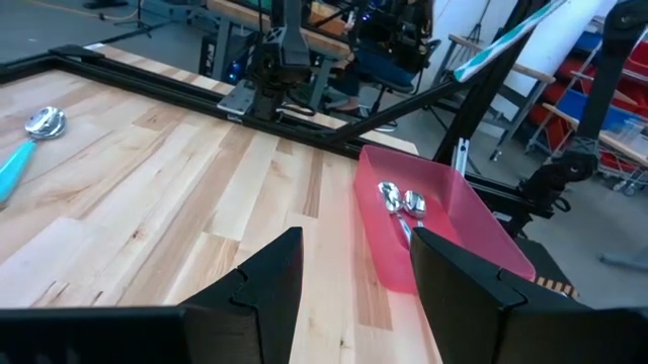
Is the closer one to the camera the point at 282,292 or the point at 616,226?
the point at 282,292

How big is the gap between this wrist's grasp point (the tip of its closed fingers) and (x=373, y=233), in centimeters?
33.1

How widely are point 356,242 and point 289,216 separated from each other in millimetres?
96

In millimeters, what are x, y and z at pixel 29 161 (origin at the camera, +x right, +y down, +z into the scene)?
(-337, -27, 367)

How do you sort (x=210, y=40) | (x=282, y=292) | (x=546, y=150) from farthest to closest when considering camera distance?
(x=546, y=150) > (x=210, y=40) > (x=282, y=292)

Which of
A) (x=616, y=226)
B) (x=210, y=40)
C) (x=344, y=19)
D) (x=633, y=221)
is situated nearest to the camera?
(x=344, y=19)

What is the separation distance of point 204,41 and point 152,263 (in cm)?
239.3

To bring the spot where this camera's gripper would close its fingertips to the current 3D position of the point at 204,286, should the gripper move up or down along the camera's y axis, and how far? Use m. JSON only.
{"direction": "down", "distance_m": 0.077}

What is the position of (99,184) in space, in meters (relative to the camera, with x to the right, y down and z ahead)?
(-0.262, -0.001, 0.373)

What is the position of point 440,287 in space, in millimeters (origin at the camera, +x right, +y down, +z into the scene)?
(29, 26, 84)

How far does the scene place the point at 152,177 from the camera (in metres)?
0.41

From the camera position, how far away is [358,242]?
0.44 m

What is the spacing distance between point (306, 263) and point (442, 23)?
5028mm

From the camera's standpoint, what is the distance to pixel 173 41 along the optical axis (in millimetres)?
3488

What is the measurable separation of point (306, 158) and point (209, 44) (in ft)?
7.04

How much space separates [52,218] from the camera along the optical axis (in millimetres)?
317

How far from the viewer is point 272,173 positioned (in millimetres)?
511

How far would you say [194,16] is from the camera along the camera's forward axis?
438.3 centimetres

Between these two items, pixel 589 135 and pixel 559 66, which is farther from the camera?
pixel 559 66

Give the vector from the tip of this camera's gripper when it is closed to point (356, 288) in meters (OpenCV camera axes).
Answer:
(0.023, 0.097, 0.259)

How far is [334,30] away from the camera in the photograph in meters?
1.97

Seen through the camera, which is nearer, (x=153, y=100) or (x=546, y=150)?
(x=153, y=100)

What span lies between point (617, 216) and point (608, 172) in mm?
1068

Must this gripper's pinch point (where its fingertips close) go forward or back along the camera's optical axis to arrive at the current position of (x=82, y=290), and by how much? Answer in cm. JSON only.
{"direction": "forward", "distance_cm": 16.0}

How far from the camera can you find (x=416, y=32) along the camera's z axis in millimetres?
1850

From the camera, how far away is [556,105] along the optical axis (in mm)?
3602

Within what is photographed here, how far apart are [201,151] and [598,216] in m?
4.17
